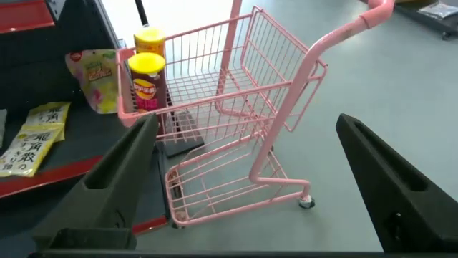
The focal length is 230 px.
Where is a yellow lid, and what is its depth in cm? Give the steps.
Pixel: (147, 63)
Opposite edges: (128, 63), (164, 63)
Size in pixels = 164 - 128 = 36 px
Real size: about 6.9 cm
Distance from the camera = focal length * real size / size in pixels = 230 * 6.9 / 36 = 44.1 cm
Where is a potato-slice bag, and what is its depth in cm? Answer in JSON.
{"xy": [21, 158], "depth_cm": 65.3}
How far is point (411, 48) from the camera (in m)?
2.046
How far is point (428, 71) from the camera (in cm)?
183.9
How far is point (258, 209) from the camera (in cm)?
111.7
